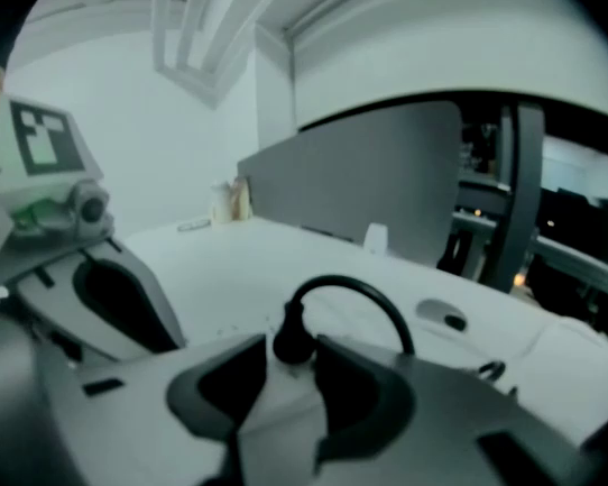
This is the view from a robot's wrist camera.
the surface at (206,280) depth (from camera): 0.245 m
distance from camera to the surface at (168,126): 0.933 m
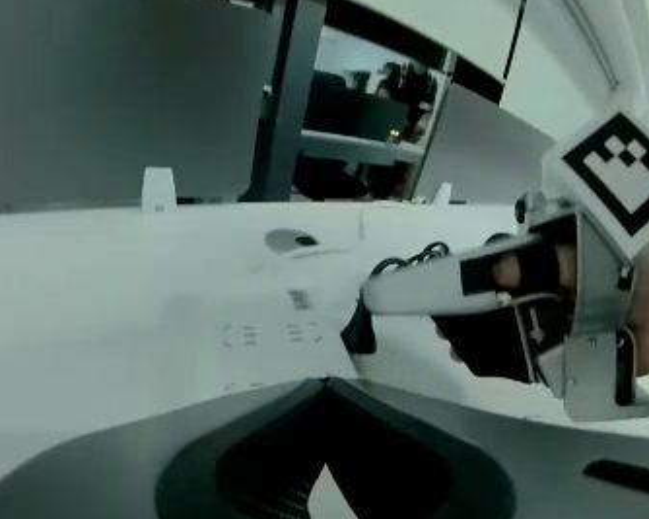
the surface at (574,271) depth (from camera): 0.122 m
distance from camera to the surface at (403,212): 0.530 m
